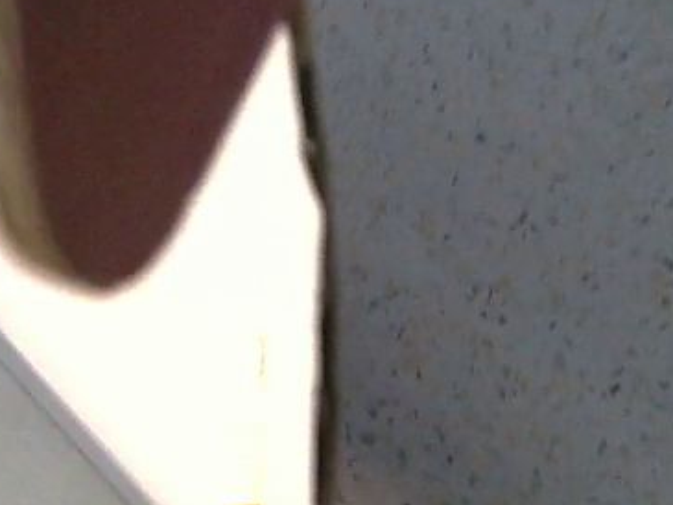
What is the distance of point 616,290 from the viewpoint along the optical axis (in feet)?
0.61

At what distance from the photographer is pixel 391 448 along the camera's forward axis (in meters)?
0.18

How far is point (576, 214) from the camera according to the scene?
19.5cm

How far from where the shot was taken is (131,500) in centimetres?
17.9

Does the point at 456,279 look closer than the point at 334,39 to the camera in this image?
Yes

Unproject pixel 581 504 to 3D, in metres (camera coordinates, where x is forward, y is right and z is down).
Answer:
(0.168, 0.056, 0.058)

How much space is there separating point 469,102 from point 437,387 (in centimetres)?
8.4

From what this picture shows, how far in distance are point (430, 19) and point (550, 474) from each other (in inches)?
5.45

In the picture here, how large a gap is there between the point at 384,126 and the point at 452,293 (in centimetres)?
5.7

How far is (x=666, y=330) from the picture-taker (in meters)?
0.18

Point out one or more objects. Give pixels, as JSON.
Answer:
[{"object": "paper box", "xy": [212, 349]}]

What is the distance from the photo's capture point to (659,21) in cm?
21.1

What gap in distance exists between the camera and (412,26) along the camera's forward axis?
0.23m

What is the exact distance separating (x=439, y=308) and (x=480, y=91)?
0.220ft

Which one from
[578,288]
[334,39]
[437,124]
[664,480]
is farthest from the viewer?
[334,39]

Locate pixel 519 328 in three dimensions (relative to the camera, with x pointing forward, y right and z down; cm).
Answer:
(18.6, 4.6, 1.9)

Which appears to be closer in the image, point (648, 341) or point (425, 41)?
point (648, 341)

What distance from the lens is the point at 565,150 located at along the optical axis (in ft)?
0.66
